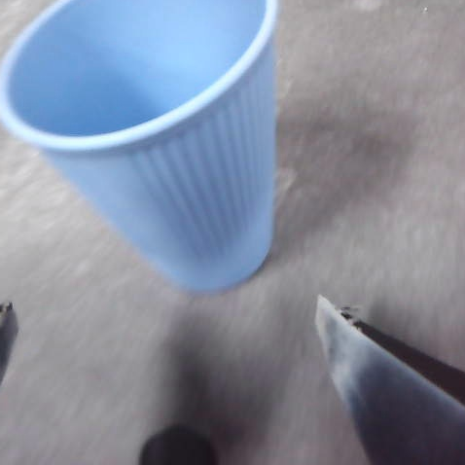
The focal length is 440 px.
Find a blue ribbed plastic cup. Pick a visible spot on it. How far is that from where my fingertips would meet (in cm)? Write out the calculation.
Where the fingertips would meet: pixel (170, 314), depth ≈ 13.4 cm
Blue ribbed plastic cup: pixel (142, 95), depth ≈ 17.8 cm
Ahead = object depth - fingertip depth = 17.8 - 13.4 = 4.4 cm
Right of the fingertips ≈ -1.2 cm
Down from the fingertips ≈ -8.1 cm
Distance = sqrt(ahead^2 + right^2 + down^2) = sqrt(4.4^2 + (-1.2)^2 + (-8.1)^2) = 9.3 cm
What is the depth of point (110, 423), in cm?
17.4
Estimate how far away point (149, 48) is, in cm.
16.4
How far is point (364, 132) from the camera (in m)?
0.22
